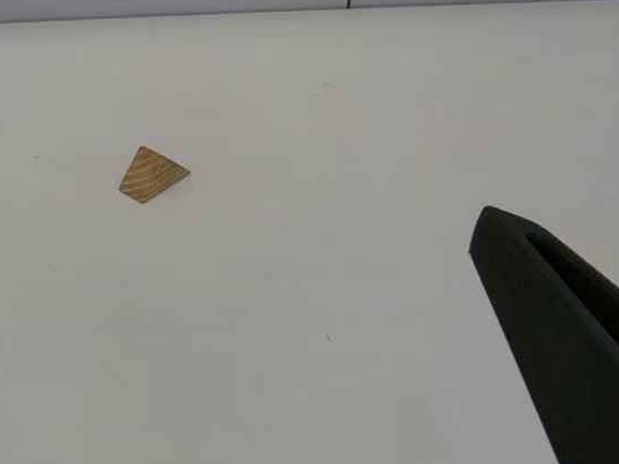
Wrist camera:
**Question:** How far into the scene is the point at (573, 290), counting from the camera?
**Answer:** 111 mm

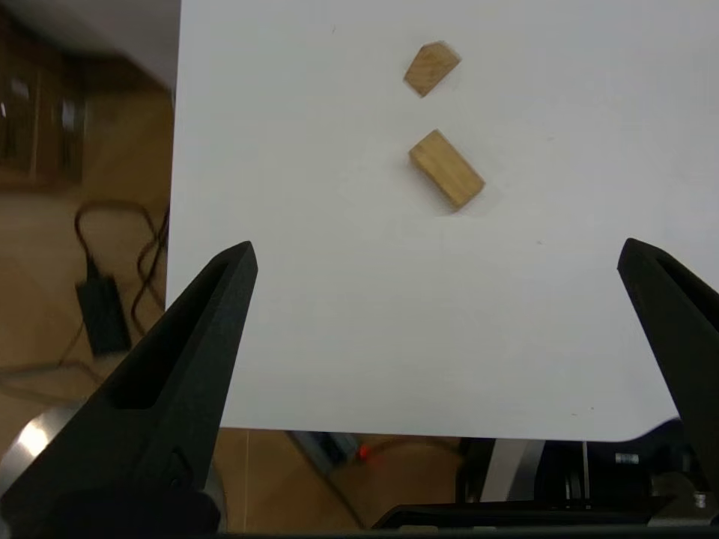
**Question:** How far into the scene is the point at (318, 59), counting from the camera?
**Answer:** 429 mm

